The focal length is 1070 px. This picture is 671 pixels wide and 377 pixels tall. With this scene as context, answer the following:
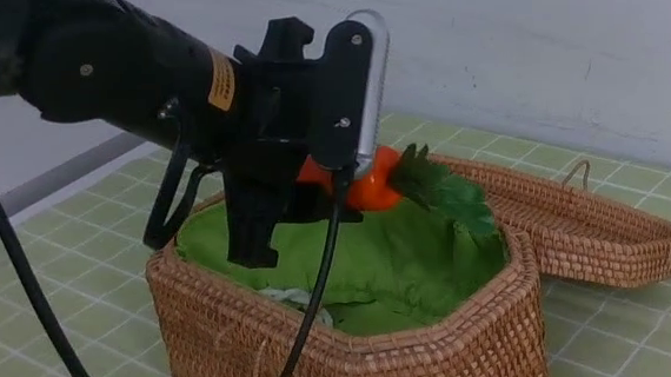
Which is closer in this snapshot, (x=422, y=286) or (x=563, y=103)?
(x=422, y=286)

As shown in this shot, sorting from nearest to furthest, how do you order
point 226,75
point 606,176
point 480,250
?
point 226,75
point 480,250
point 606,176

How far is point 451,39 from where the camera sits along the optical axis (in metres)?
1.087

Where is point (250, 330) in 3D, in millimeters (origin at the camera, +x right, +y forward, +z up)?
(-51, 664, -86)

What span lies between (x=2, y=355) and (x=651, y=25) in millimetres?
613

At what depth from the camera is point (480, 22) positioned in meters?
1.049

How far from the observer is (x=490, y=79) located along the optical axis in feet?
3.552

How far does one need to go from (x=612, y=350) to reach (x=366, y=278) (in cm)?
19.1

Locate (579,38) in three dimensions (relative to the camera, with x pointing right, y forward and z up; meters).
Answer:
(0.229, 0.983, 0.142)

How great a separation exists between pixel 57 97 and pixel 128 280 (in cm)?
51.0

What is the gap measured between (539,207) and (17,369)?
43.2cm

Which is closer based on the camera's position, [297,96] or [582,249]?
[297,96]

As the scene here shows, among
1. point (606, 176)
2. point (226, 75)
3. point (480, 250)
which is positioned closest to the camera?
point (226, 75)

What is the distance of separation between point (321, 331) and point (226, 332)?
7.8 centimetres

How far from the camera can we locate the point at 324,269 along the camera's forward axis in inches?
24.27

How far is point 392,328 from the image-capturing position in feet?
2.517

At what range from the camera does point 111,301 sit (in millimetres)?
957

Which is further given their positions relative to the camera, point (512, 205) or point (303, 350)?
point (512, 205)

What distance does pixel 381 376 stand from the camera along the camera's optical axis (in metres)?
0.601

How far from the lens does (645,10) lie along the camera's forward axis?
0.922 m

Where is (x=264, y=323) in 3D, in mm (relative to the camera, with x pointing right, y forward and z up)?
(-42, 656, -81)

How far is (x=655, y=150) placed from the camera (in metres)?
0.990

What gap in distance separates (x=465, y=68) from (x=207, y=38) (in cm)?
37.8
